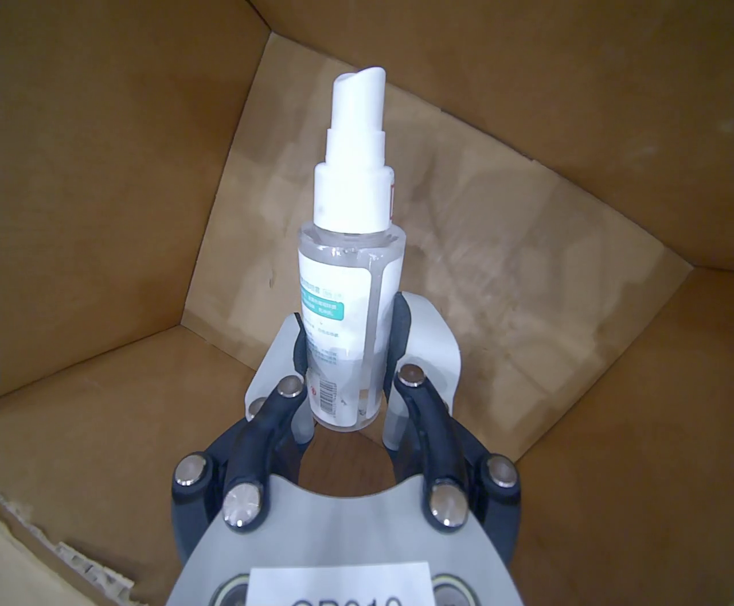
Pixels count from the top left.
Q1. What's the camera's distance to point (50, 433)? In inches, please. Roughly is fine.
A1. 5 in or so.

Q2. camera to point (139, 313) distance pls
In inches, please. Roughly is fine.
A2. Approximately 8 in.

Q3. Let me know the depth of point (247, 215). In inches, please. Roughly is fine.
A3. Maybe 8 in.

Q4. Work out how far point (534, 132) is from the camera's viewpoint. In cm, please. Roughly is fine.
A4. I'd estimate 13 cm.

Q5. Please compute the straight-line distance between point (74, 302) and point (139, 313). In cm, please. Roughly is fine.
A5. Close to 5 cm.

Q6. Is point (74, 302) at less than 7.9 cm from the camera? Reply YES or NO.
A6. NO

